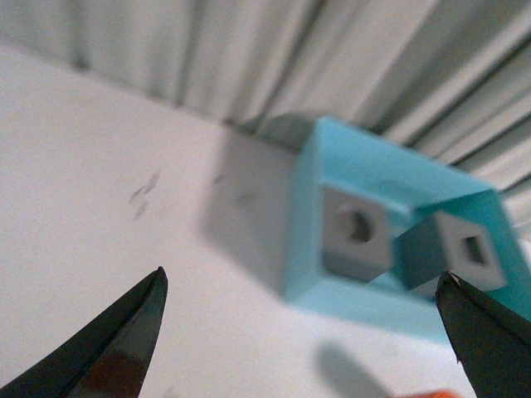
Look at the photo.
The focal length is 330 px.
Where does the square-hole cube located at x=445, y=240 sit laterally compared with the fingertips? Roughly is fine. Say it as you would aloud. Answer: right: twenty-two centimetres
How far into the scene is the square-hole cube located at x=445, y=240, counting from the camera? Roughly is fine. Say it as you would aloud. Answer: forty-one centimetres
